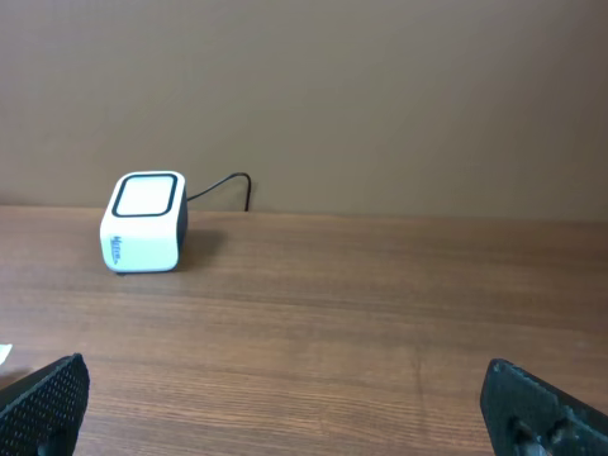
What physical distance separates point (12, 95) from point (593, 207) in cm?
86.9

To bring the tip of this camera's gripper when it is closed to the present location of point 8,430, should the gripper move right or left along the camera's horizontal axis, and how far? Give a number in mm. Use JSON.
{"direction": "left", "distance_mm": 45}

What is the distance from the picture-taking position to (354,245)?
0.54 metres

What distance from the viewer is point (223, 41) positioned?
1.761 ft

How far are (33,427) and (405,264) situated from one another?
1.514 feet

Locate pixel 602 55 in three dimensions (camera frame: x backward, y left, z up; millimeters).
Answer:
(-514, -364, 211)

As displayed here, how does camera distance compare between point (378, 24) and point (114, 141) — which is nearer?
point (378, 24)

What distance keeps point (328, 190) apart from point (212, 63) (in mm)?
242

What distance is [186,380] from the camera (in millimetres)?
332

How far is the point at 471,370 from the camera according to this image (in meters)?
0.35

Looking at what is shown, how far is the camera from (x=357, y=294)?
1.454ft

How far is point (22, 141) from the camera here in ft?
2.04

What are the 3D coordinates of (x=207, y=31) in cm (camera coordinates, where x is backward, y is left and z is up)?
(-53.3, 12.8, 25.9)

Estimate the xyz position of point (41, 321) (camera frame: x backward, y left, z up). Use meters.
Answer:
(-0.398, 0.264, -0.094)

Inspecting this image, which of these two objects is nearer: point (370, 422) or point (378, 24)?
point (370, 422)

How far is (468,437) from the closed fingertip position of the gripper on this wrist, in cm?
25.4

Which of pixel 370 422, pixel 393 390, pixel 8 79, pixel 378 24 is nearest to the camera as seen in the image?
pixel 370 422

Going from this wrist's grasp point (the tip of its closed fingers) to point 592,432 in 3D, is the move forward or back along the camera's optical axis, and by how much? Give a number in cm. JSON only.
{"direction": "back", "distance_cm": 3.1}

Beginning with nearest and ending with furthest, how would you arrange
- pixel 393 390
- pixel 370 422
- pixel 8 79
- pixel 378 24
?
pixel 370 422, pixel 393 390, pixel 378 24, pixel 8 79

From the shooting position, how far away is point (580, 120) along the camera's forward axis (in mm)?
550

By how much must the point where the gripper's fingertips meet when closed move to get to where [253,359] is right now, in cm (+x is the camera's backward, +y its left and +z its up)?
(-26.0, 3.9, -7.9)

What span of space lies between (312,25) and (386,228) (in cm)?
28.7

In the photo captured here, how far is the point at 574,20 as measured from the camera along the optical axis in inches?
19.67

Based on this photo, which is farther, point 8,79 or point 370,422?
point 8,79

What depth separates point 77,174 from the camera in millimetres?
641

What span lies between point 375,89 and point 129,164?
1.258 feet

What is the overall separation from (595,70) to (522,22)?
11.3cm
